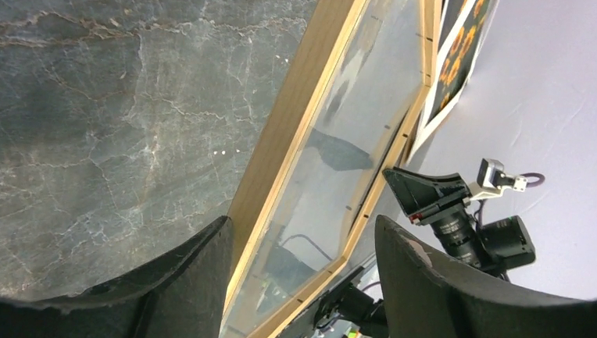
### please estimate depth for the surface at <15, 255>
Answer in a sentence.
The surface at <15, 255> sits about 146 mm away.

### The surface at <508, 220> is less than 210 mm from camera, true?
No

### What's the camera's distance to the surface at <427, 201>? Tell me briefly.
512 mm or so.

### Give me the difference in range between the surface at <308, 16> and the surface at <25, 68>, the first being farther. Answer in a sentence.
The surface at <308, 16> is farther by 112 mm.

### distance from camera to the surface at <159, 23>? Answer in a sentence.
It's 154 mm away.

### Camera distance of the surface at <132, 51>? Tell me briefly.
150 mm from the camera.

